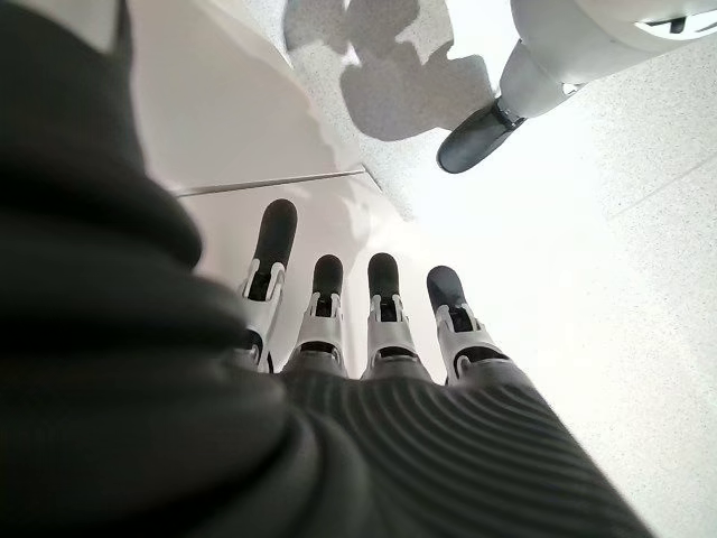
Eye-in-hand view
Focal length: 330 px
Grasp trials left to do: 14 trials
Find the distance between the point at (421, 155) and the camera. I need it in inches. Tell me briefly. Depth: 21.4 inches.
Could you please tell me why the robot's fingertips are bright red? They're actually black, not red.
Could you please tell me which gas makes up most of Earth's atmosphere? Nitrogen makes up most of Earth's atmosphere.
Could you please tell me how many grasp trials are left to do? 14 trials
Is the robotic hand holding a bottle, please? No, there is no bottle in the robotic hand.
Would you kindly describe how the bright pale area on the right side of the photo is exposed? It is overexposed, with much of the surface washed out to white.
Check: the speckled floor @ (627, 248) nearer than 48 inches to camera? yes
